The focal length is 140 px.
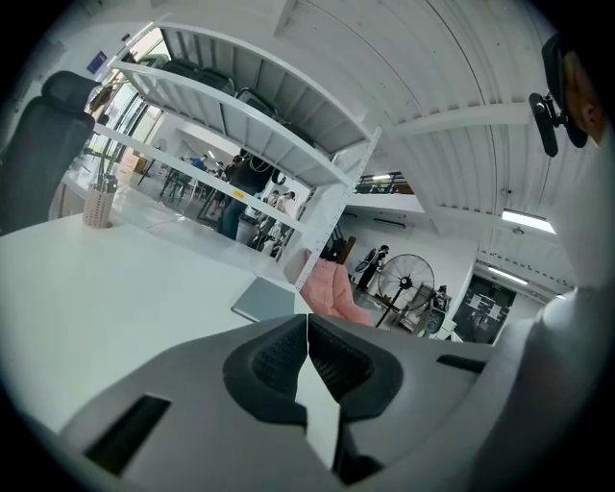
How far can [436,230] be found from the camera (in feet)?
11.642

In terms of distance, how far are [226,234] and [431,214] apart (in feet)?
13.418

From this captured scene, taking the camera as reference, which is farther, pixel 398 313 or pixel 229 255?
pixel 398 313

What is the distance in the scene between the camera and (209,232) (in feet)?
4.074

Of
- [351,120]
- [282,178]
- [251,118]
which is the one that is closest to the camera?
[251,118]

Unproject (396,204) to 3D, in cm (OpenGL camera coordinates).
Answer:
(252.6, 114.8, -376.0)

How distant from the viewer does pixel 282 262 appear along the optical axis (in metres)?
1.504

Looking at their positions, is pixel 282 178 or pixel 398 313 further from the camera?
pixel 398 313

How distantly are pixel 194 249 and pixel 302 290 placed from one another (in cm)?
88.6

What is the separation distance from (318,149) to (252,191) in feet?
2.851

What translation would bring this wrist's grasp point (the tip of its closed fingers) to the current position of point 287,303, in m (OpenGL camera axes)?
(-0.075, -0.140, -0.343)

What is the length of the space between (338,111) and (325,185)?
2.133 ft

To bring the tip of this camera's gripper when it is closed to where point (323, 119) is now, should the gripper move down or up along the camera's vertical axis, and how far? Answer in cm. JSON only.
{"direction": "up", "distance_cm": 111.1}

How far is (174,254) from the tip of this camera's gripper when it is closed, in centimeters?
50.2

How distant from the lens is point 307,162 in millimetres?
1018

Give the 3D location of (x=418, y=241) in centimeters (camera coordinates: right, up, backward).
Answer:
(341.9, 7.2, -392.1)

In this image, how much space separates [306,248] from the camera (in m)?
1.491

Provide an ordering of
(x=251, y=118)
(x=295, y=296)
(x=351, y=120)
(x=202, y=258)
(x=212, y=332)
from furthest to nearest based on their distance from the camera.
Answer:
1. (x=351, y=120)
2. (x=251, y=118)
3. (x=295, y=296)
4. (x=202, y=258)
5. (x=212, y=332)

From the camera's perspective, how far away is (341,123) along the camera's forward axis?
3.182ft

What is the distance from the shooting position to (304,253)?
148.6cm

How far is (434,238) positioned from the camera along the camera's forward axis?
3.536 meters

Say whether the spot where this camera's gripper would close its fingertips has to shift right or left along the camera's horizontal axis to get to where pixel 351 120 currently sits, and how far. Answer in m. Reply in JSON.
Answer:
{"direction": "right", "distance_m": 0.309}

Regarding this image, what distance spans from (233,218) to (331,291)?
4.310 feet

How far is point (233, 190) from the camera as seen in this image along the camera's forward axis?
705mm

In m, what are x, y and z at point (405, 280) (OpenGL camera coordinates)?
(1.468, -0.551, -1.955)

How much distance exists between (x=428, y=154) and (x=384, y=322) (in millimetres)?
3799
